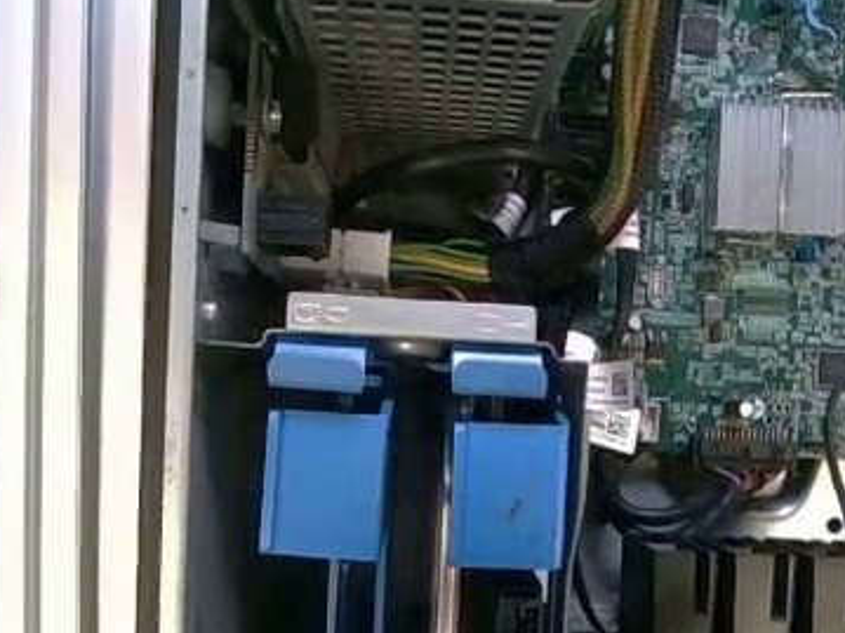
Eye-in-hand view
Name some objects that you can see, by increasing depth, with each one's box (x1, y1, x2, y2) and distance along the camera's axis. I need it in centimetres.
1. black cable bundle: [334, 136, 593, 216], 22.2 cm
2. black cable bundle: [605, 249, 640, 358], 25.2 cm
3. black cable bundle: [593, 454, 744, 546], 29.8 cm

